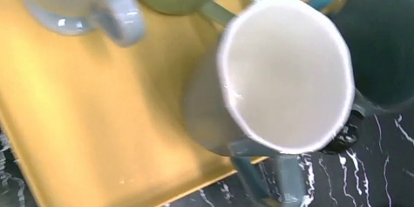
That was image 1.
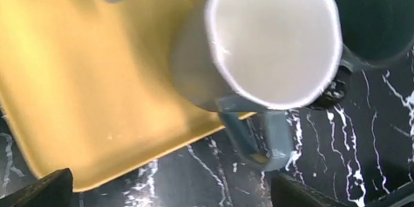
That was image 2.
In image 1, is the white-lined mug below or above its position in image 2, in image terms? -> Below
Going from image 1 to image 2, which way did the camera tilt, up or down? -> Down
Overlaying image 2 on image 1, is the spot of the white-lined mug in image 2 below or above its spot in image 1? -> Above
